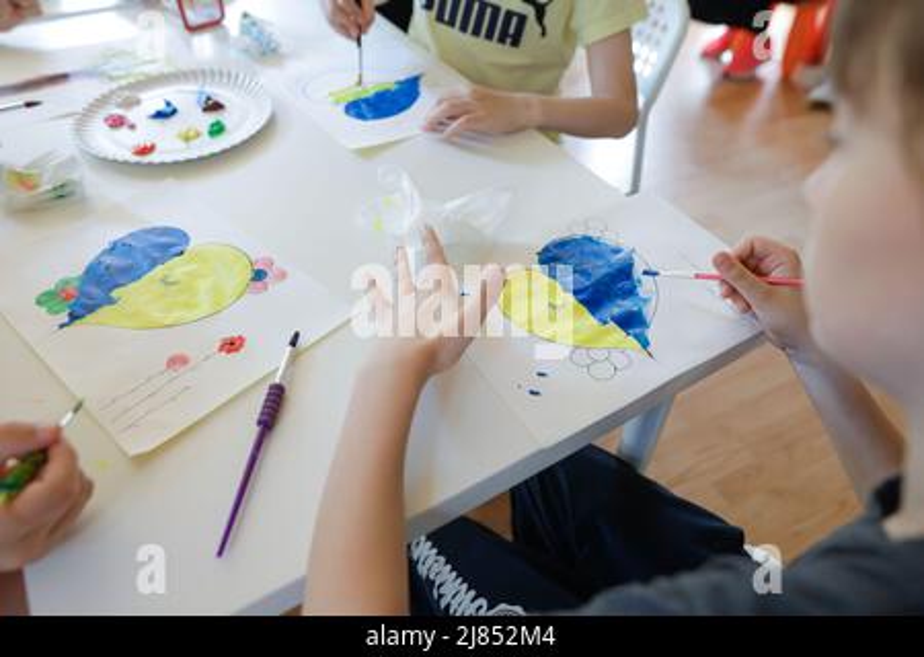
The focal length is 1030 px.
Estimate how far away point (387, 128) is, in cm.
98.4
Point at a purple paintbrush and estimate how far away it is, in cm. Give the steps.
Position in the image: (259, 440)
Opposite edges: (218, 557), (296, 331)
Span in the image = sqrt((296 - 218)**2 + (557 - 331)**2) = 239 px
Actual span ~ 16.6 cm
Distance = focal length * actual span / span in the image = 1030 * 16.6 / 239 = 71.5 cm
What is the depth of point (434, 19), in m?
1.204
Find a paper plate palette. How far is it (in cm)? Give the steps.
Position in the image: (173, 118)
Opposite edges: (74, 134), (270, 101)
Span in the image = sqrt((270 - 74)**2 + (134 - 101)**2) = 199 px
Actual span ~ 18.9 cm
Distance = focal length * actual span / span in the image = 1030 * 18.9 / 199 = 97.8 cm
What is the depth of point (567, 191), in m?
0.914
